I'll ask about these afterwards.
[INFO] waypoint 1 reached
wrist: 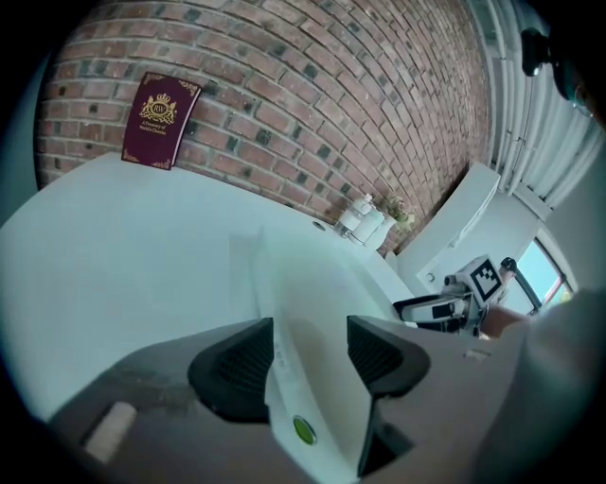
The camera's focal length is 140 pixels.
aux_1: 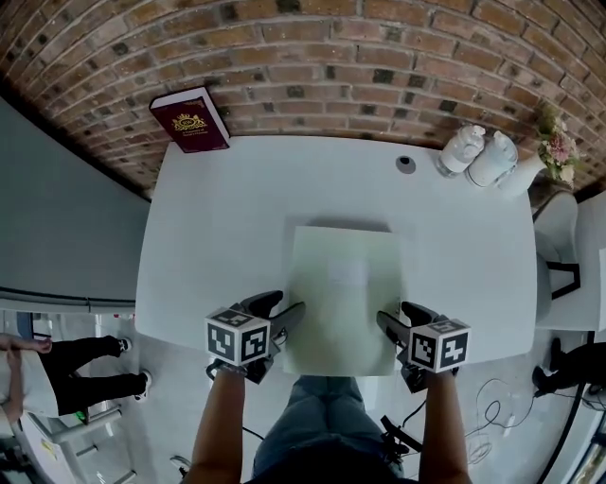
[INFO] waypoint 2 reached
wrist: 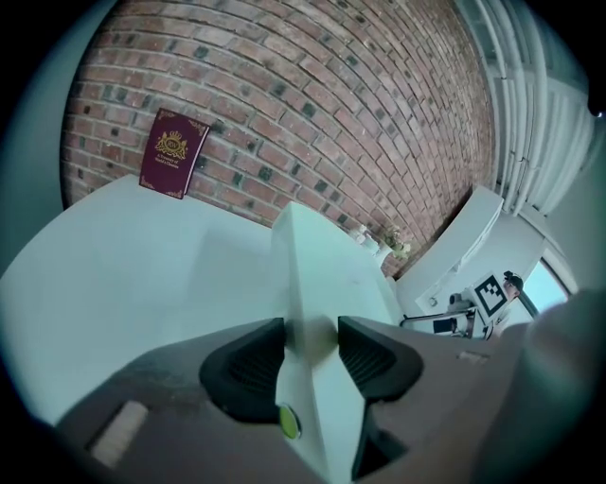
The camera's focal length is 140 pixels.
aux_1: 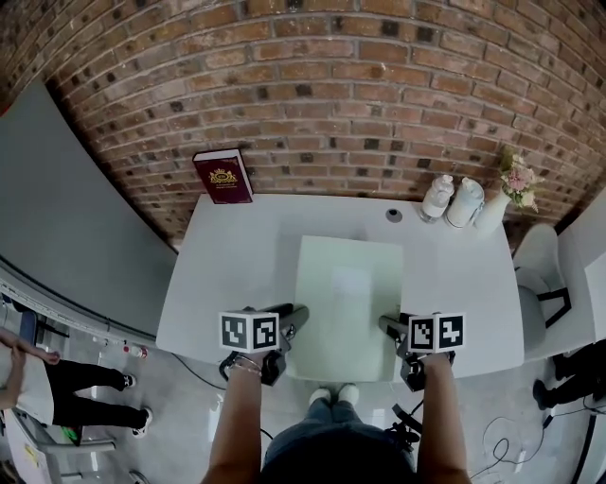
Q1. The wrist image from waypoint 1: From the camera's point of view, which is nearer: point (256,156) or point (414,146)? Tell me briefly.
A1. I'd say point (256,156).

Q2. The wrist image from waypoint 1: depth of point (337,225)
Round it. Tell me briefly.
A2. I'd estimate 0.58 m.

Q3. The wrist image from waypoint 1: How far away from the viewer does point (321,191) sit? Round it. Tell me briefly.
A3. The camera is 0.53 m from point (321,191).

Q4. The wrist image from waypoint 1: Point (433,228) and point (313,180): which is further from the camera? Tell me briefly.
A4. The more distant is point (433,228).

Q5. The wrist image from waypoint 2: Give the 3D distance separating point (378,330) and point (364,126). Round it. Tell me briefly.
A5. About 0.57 m, straight-line.

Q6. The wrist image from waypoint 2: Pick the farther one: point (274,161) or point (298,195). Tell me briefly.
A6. Point (298,195) is more distant.

